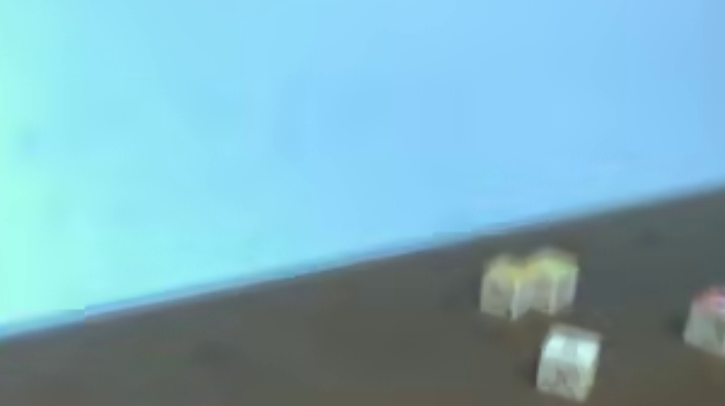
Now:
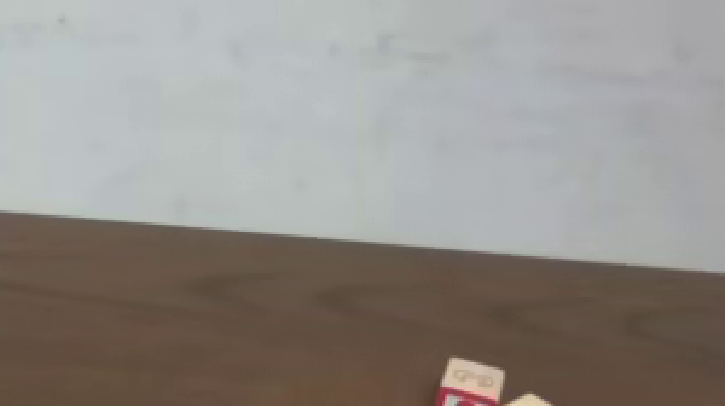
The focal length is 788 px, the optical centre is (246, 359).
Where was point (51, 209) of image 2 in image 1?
out of view
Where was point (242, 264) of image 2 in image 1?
out of view
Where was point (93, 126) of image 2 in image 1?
out of view
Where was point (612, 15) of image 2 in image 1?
[222, 69]
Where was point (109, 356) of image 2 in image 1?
out of view
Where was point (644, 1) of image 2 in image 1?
[244, 51]
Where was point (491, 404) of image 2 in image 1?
out of view
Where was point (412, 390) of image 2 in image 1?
out of view
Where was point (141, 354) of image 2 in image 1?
out of view
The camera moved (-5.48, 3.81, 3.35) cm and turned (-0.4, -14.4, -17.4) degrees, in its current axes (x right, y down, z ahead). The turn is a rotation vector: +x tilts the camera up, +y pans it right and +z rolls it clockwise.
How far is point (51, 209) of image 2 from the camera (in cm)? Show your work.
Same point in image 1: out of view, so can't triangulate
Depth ≈ 60.5 cm
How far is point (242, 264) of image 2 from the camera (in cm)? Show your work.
Same point in image 1: out of view, so can't triangulate
Depth ≈ 56.1 cm
